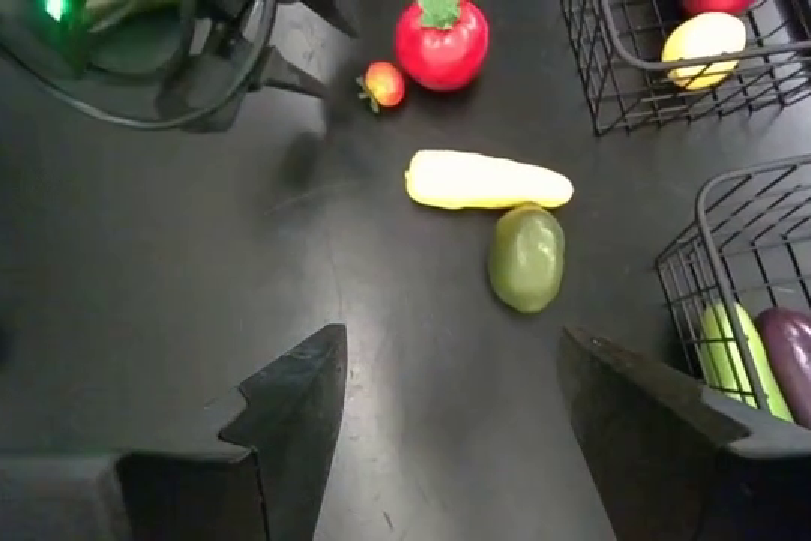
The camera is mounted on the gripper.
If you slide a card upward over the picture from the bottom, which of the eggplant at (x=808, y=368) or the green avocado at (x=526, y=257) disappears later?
the green avocado
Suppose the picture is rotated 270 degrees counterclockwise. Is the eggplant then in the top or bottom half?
bottom
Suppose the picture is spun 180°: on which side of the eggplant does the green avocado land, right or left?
right
